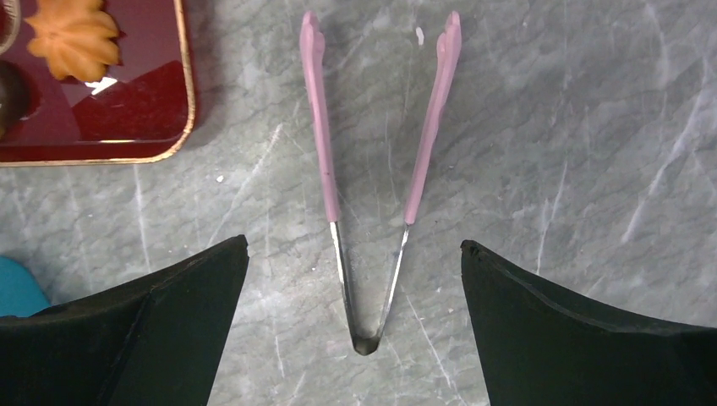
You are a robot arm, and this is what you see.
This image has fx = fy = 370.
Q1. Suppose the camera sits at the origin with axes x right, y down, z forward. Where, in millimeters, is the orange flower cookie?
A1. (-139, -83, 174)

